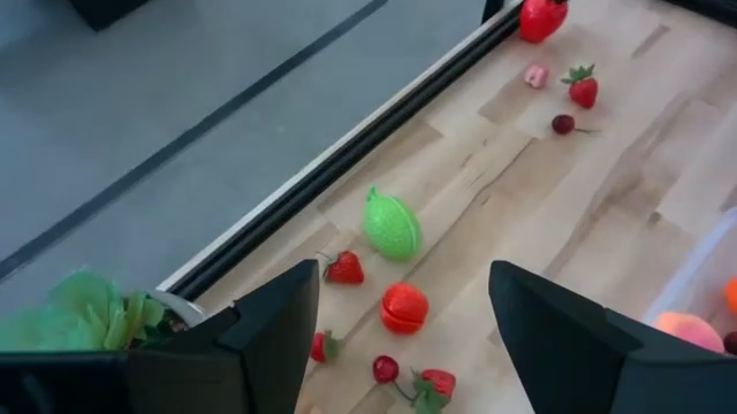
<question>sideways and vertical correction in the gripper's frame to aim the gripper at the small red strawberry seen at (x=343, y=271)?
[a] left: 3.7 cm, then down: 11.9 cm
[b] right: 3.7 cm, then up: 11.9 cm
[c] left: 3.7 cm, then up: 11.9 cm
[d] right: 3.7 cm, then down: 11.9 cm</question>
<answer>a</answer>
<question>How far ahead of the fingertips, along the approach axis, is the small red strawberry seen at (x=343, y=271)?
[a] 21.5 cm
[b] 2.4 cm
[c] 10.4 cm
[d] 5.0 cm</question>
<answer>a</answer>
